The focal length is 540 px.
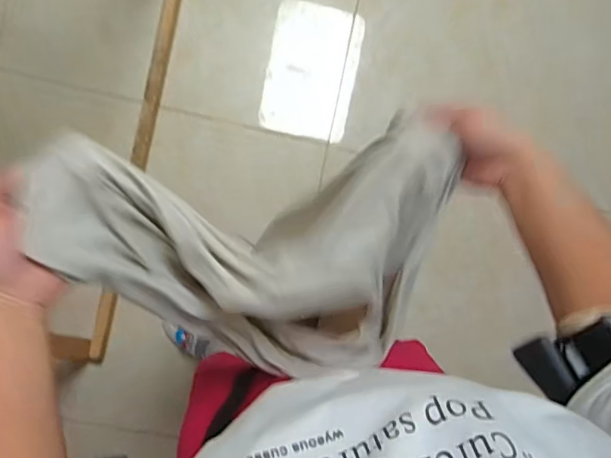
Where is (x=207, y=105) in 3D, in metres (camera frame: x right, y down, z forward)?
(-0.238, -0.300, 1.367)

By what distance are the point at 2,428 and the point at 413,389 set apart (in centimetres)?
28.7

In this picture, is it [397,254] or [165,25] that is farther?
[165,25]

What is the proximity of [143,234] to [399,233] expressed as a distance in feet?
0.798

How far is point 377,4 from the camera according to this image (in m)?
1.399

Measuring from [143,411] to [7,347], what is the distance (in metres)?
1.040

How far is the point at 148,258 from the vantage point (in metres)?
0.501

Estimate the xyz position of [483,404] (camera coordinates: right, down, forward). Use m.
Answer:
(0.096, 0.095, 0.279)

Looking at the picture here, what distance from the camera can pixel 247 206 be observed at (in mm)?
1375

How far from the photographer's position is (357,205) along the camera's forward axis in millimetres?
497

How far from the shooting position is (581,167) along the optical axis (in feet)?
4.801

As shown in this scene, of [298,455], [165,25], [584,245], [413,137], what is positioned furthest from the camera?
[165,25]

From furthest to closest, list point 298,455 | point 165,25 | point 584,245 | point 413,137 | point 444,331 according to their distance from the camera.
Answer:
point 444,331 → point 165,25 → point 413,137 → point 584,245 → point 298,455

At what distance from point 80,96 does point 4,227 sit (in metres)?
1.001

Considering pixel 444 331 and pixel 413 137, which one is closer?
pixel 413 137

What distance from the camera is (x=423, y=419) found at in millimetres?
275

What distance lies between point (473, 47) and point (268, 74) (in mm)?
522

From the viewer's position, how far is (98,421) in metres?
1.298

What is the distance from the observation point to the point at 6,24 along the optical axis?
131.4 centimetres

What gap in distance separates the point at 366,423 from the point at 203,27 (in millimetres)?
1284

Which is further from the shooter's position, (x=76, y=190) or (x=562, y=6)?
(x=562, y=6)

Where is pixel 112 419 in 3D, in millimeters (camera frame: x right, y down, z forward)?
(-471, 473, 1314)

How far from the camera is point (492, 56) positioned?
1.423m
